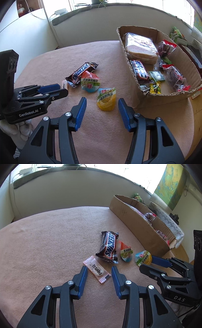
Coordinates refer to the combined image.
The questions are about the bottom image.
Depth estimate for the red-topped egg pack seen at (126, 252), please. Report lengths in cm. Somewhere near 14.2 centimeters.
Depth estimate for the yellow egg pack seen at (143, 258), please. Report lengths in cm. Somewhere near 14.8 centimeters.
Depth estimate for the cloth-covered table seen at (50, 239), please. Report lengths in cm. Somewhere near 14.0 centimeters.
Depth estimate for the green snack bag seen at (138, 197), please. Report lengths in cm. Somewhere near 64.0 centimeters.
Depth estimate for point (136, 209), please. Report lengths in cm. Somewhere near 25.1 centimeters.
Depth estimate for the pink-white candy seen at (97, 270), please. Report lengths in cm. Somewhere near 12.7 centimeters.
